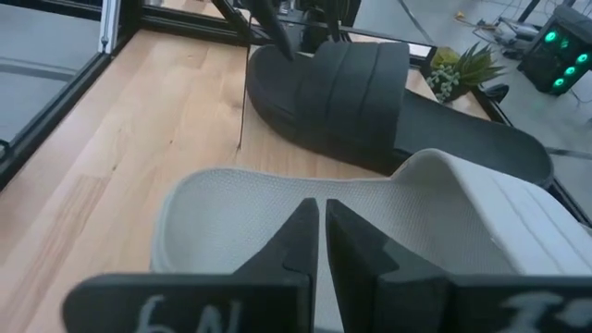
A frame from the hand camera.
Measure the gap from the fingertips to the black slide at (331, 98). Round it. Tell me briefly.
Answer: About 4 inches.
Estimate the gripper-frame move that brings the fingertips to the strap at (350, 92). Round it. Tell me briefly.
Answer: It needs 1 inch right, 1 inch up and 4 inches forward.
Checking alignment with the light grey slide at (422, 209): does the arm go left or right? Tell me briefly.
Answer: From what I can see, right.
How far does the light grey slide at (422, 209) lie from the point of view of this shot? Round it. Tell me briefly.
Answer: 6 inches.
